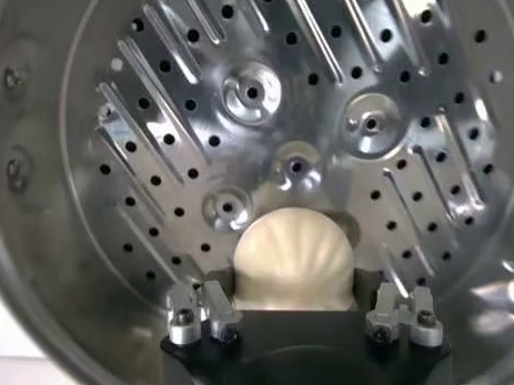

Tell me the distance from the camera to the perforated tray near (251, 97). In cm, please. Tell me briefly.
Roughly 20.9 cm from the viewpoint.
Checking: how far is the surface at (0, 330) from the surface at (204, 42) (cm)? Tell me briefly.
About 46.3 cm.
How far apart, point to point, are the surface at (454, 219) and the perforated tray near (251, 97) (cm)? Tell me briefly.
My estimate is 14.7 cm.
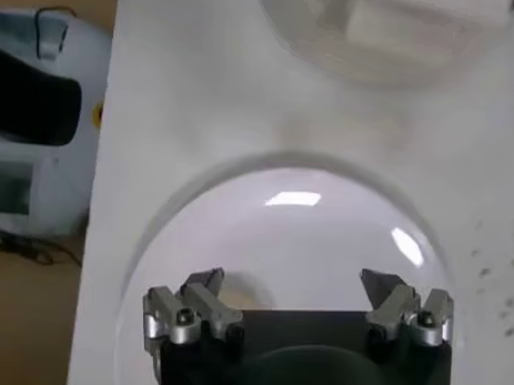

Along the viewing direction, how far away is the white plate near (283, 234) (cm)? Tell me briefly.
36.5 cm, roughly.
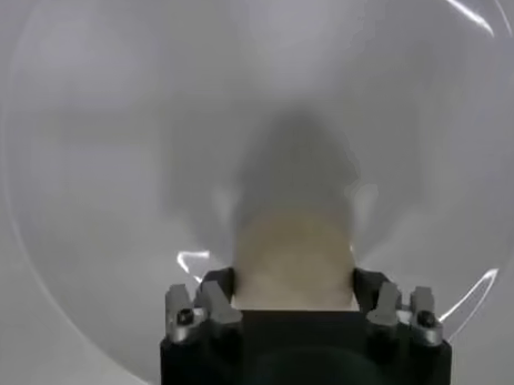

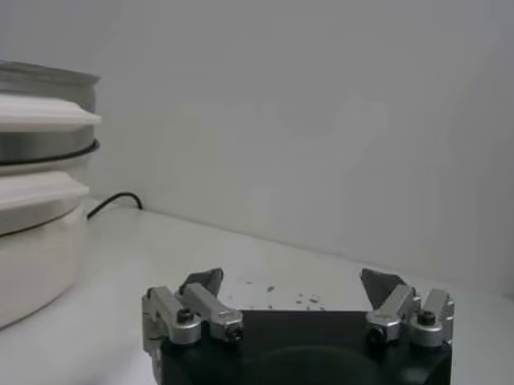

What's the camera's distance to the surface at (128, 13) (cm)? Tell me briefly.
It's about 61.1 cm away.
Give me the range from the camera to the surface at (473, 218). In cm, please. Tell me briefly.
I'd estimate 50.6 cm.
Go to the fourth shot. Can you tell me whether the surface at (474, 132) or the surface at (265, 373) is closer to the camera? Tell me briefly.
the surface at (265, 373)
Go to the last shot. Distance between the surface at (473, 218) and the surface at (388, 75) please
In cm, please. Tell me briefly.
The distance is about 23.4 cm.
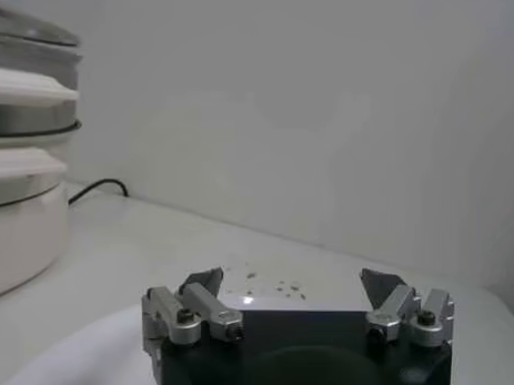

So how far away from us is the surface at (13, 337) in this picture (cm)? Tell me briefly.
About 28.9 cm from the camera.
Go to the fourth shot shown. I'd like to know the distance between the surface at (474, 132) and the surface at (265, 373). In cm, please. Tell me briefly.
roughly 48.3 cm
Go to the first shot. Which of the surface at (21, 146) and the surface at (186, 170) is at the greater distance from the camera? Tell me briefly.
The surface at (186, 170) is the farther one.
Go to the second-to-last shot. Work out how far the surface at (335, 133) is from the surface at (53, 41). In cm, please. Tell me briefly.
roughly 51.9 cm
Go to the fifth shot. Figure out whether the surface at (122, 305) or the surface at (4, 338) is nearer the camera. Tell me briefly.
The surface at (4, 338) is nearer the lens.
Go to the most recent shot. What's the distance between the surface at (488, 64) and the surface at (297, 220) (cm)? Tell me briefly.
Just about 34.1 cm.
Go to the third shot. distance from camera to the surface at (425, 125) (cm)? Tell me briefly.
Its depth is about 23.7 cm.
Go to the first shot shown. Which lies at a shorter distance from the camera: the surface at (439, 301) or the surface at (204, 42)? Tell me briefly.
That would be the surface at (204, 42).
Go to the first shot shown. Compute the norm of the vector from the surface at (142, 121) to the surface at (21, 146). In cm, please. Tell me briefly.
I'd say 6.2 cm.
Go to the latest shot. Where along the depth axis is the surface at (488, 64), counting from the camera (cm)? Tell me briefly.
Close to 46.4 cm.
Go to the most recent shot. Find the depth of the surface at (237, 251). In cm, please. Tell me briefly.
51.5 cm or so.
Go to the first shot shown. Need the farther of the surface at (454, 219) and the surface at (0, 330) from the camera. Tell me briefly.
Looks like the surface at (0, 330).
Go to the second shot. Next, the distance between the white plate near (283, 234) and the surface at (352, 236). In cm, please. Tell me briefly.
About 6.9 cm.
